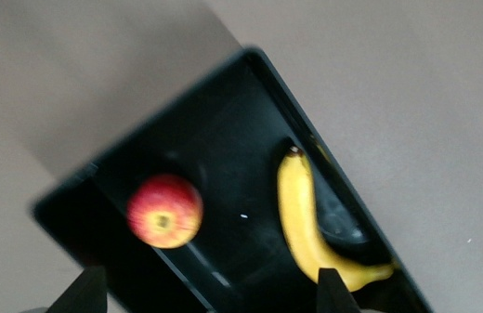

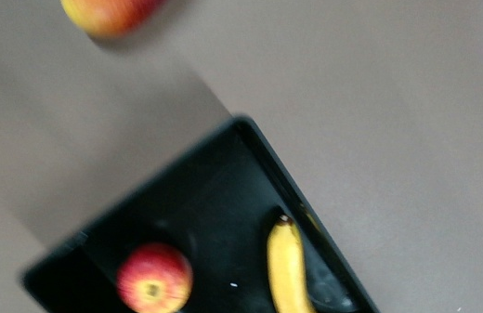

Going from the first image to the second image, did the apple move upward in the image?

No

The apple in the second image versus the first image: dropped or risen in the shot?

Dropped

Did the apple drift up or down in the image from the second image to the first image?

Up

